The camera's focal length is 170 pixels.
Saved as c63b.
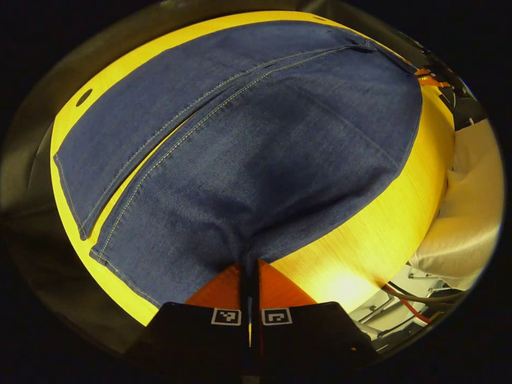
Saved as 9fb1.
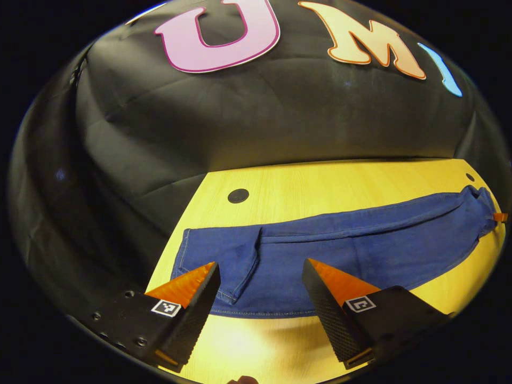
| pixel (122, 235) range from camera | 47.8 centimetres |
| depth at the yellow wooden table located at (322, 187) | 35.5 centimetres |
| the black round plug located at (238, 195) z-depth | 39.0 centimetres |
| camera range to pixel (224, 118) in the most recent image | 36.6 centimetres |
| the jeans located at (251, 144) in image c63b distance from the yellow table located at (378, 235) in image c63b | 16.9 centimetres |
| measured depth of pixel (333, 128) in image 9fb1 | 34.6 centimetres |
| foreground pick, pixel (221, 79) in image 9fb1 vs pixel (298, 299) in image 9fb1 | pixel (298, 299) in image 9fb1 |
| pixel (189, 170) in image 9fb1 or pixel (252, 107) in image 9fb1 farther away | pixel (189, 170) in image 9fb1 |
